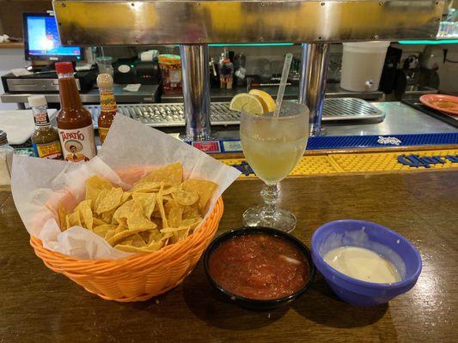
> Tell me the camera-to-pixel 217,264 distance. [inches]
Approximately 24.0 inches
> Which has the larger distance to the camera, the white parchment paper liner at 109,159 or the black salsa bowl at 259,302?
The white parchment paper liner
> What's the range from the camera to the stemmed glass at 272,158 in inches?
Approximately 28.5 inches
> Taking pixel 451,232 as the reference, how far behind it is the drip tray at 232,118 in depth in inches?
Approximately 20.8 inches
